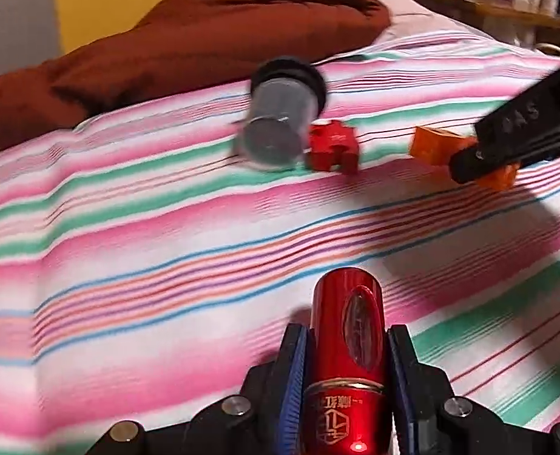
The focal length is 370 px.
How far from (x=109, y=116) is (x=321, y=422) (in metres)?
0.33

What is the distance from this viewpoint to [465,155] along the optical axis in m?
0.18

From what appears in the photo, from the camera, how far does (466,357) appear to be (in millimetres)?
128

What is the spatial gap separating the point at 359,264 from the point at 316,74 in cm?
13.8

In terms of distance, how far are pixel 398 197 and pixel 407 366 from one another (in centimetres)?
13.5

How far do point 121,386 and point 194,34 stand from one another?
0.32 m

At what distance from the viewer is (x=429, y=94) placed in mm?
313

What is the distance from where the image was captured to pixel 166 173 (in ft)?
0.77

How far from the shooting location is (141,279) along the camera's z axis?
171mm

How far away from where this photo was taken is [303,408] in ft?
0.30

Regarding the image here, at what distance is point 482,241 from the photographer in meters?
0.18

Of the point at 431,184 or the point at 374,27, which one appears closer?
the point at 431,184

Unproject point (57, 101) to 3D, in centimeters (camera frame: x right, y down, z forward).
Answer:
(-24.2, -13.1, 32.9)

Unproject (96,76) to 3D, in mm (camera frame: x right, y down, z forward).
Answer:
(-192, -150, 326)

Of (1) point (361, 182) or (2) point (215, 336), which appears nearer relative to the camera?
(2) point (215, 336)

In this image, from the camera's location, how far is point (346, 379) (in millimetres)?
92

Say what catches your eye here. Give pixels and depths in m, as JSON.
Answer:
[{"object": "striped bedsheet", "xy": [105, 249], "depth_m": 0.188}, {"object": "red metal cylinder", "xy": [345, 380], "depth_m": 0.092}]

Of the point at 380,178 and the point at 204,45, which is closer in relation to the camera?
the point at 380,178
